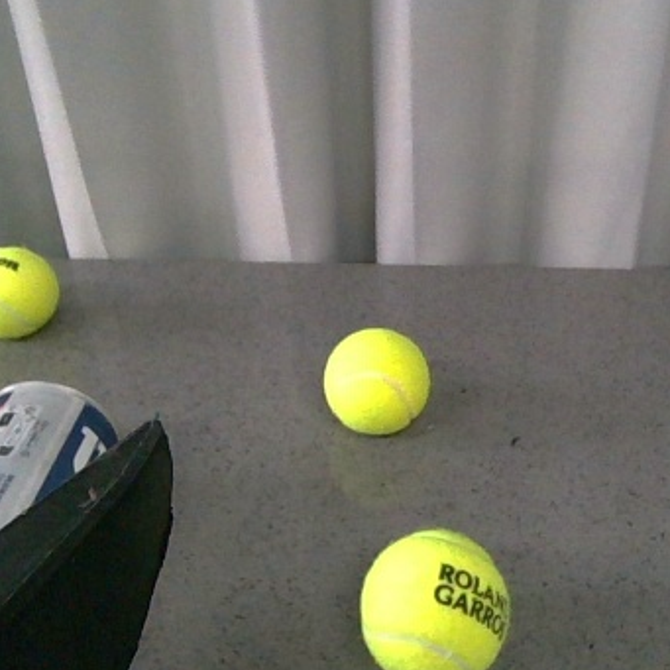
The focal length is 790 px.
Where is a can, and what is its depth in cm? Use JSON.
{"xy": [42, 431], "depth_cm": 40.8}
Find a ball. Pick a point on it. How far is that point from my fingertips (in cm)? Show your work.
Where the fingertips would meet: pixel (482, 448), depth ≈ 10.0 cm
Ball: pixel (435, 608), depth ≈ 33.3 cm
Ahead = object depth − fingertip depth = 33.3 − 10.0 = 23.3 cm
Right of the fingertips ≈ -0.2 cm
Down from the fingertips ≈ 12.1 cm
Total distance = √(ahead² + right² + down²) = √(23.3² + (-0.2)² + 12.1²) = 26.3 cm
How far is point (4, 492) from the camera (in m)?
0.372
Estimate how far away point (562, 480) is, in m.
0.478
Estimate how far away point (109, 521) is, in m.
0.082
